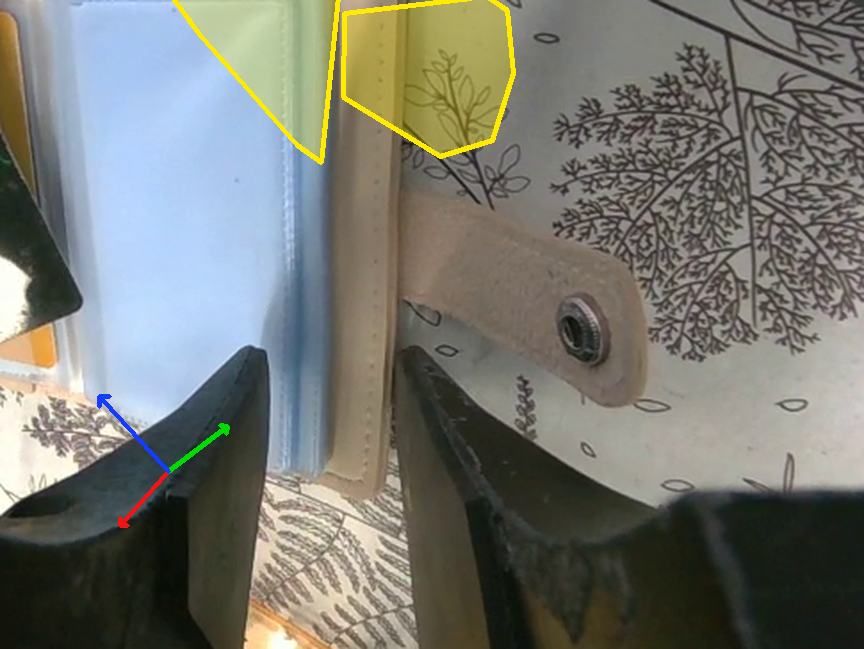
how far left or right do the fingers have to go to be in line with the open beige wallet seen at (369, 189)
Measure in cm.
right 0.7 cm

